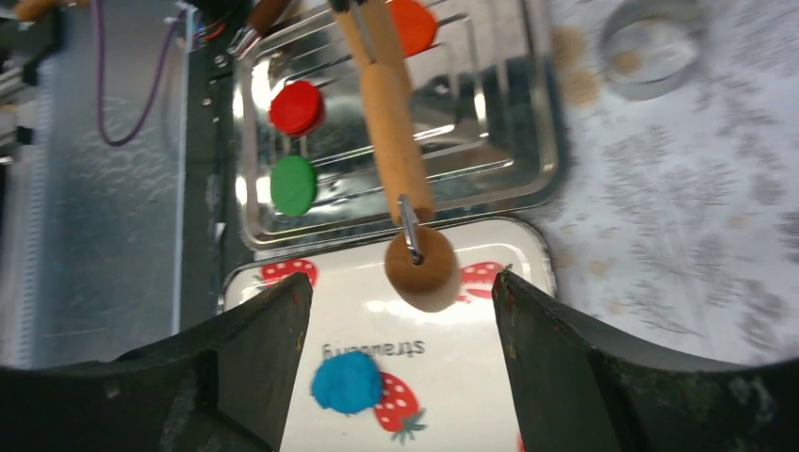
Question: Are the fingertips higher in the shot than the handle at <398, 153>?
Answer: no

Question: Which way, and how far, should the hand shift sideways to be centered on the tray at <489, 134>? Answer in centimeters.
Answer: 7.7 cm to the right

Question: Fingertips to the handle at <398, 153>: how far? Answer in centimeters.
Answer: 7.2 cm

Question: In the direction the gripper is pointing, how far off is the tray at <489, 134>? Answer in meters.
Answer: 0.215 m

